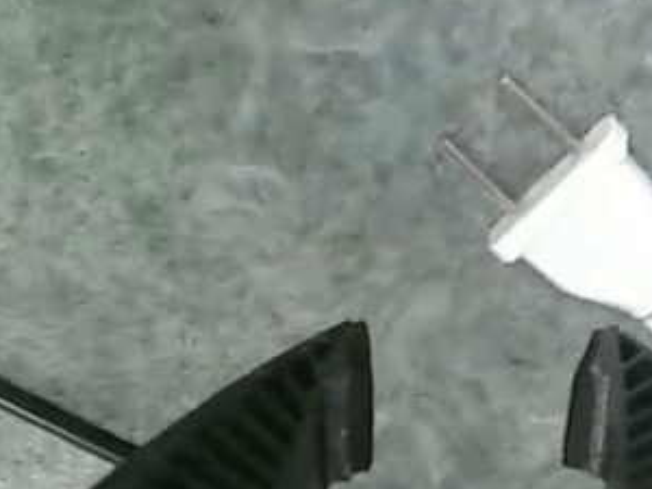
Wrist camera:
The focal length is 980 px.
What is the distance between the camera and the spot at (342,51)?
The depth of the spot at (342,51) is 0.148 m.

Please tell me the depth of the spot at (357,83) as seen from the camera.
In camera coordinates, the spot at (357,83) has a depth of 0.150 m.

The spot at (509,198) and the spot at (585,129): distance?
The distance of the spot at (509,198) from the spot at (585,129) is about 0.016 m.

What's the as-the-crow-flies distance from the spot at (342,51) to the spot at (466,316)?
The distance from the spot at (342,51) to the spot at (466,316) is 0.048 m.

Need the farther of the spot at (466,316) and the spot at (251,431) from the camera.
Of the pair the spot at (466,316) and the spot at (251,431), the one farther out is the spot at (466,316).

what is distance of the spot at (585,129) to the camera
Measured from the camera, the spot at (585,129) is 0.143 m away.

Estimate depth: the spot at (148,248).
Along the camera's viewing axis, the spot at (148,248) is 0.170 m out.

